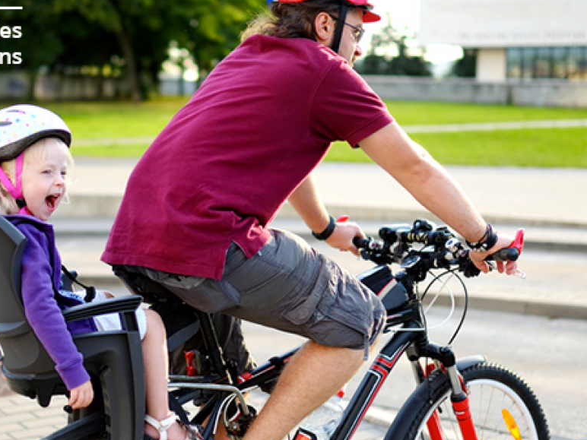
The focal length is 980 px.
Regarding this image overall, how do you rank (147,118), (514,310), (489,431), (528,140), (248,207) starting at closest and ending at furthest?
(248,207), (489,431), (514,310), (528,140), (147,118)

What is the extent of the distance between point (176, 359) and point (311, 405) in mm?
432

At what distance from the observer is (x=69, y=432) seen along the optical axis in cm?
263

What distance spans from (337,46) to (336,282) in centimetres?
69

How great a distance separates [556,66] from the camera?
64883mm

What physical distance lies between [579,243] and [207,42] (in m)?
40.4

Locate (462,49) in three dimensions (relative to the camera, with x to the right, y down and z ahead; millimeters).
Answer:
(12110, -12279, 71317)

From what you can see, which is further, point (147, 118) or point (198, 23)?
point (198, 23)

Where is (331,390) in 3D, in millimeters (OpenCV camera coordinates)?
(112, 511, 2959)

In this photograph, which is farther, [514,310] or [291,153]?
[514,310]

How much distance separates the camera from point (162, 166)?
2.71m

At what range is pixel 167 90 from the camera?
77.0 meters

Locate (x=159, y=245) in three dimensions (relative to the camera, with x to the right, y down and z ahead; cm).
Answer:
(-37, 7, 268)

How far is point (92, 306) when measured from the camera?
252 cm

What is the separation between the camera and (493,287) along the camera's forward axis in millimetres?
8343

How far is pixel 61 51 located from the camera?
47.8 meters

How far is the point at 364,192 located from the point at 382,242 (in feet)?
34.1

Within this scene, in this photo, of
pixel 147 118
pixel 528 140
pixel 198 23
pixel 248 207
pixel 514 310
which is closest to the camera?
pixel 248 207

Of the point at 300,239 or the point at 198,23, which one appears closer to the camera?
the point at 300,239

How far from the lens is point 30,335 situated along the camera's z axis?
2457mm

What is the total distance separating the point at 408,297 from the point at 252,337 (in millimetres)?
3822

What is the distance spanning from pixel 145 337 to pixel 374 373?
2.70 feet

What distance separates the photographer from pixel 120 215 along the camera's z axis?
9.11 ft
